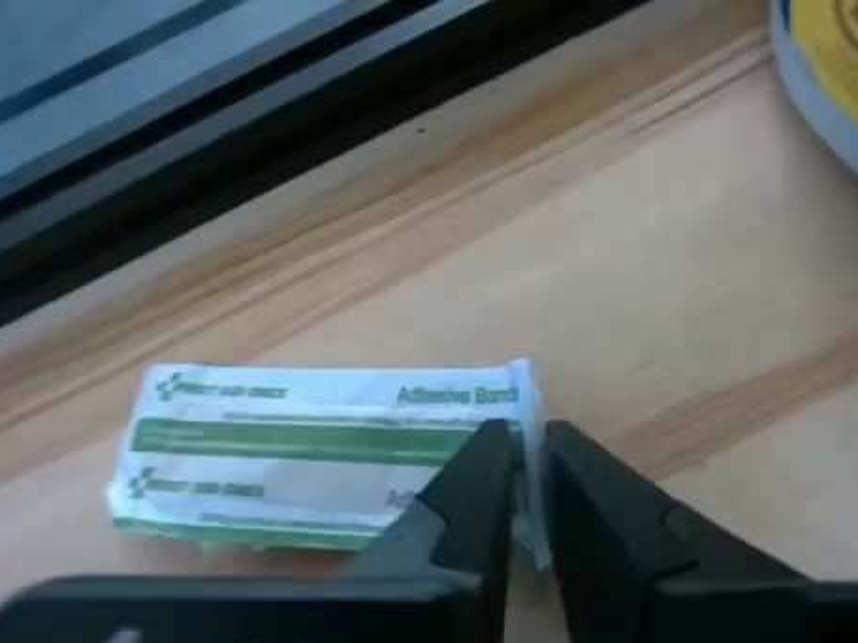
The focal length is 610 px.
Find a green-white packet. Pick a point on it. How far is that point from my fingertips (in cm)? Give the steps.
Where the fingertips would meet: pixel (535, 450), depth ≈ 11.0 cm
Green-white packet: pixel (279, 457), depth ≈ 11.2 cm
Ahead = object depth - fingertip depth = 11.2 - 11.0 = 0.2 cm
Right of the fingertips ≈ -4.7 cm
Down from the fingertips ≈ 0.2 cm
Distance = √(ahead² + right² + down²) = √(0.2² + (-4.7)² + 0.2²) = 4.7 cm
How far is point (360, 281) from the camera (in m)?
0.139
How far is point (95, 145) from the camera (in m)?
0.149
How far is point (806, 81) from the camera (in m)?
0.122
